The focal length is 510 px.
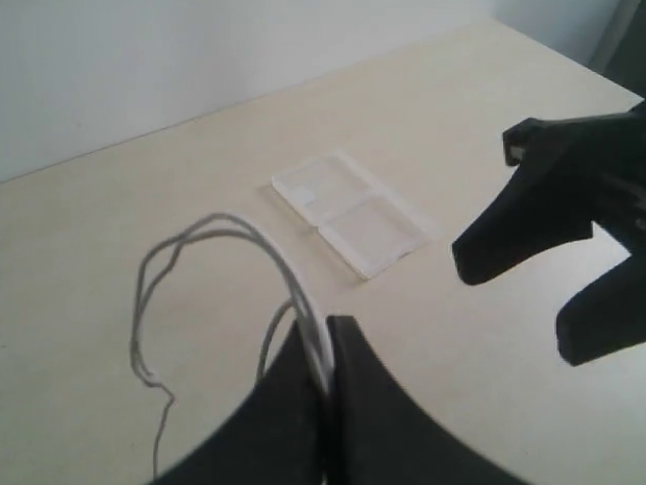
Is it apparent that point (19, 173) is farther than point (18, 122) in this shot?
Yes

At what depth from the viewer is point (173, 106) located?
0.684 metres

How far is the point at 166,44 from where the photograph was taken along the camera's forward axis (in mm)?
615

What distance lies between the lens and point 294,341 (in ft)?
0.338

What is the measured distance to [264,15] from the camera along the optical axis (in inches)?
26.36

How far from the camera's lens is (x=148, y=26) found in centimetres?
58.6

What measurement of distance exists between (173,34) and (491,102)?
0.482 m

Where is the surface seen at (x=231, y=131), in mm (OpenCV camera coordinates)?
(-127, -154, 707)

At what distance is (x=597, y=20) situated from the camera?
4.108ft

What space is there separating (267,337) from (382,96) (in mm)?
457

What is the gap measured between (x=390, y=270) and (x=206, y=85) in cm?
36.1

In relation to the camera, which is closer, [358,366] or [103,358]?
[358,366]

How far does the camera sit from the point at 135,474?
0.419 meters

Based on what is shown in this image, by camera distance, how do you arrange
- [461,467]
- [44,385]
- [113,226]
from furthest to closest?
1. [113,226]
2. [44,385]
3. [461,467]

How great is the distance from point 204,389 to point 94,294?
0.518ft

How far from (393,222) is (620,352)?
0.265 meters

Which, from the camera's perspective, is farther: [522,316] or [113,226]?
[113,226]

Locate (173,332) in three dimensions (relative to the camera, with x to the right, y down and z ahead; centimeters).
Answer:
(-14.5, 8.6, 50.1)

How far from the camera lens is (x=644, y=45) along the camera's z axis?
52.28 inches

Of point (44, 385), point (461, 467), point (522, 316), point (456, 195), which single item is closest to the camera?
point (461, 467)

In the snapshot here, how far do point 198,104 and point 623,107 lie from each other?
0.656 m

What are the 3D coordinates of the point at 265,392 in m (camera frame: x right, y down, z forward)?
(-0.009, 0.024, 0.085)

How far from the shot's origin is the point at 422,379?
489 mm
